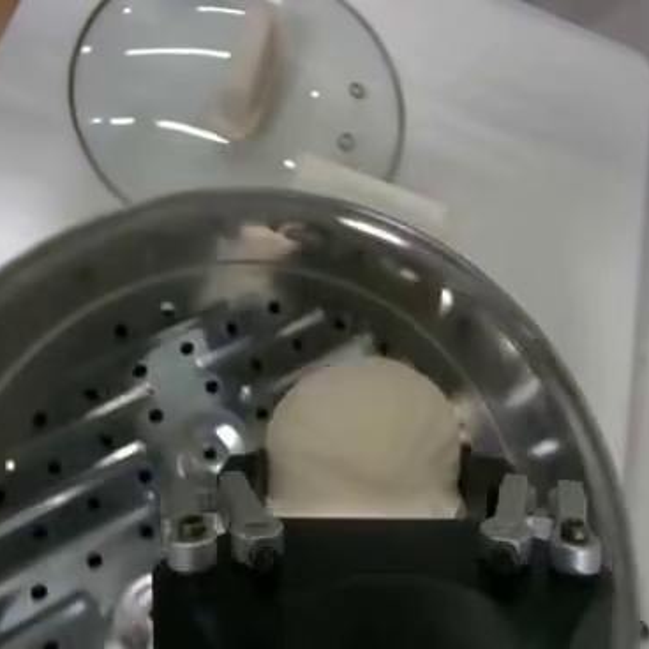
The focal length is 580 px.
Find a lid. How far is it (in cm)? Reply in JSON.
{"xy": [226, 119], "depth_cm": 45.2}
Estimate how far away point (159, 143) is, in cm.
47.0
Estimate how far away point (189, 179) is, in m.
0.467
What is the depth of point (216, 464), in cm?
27.3
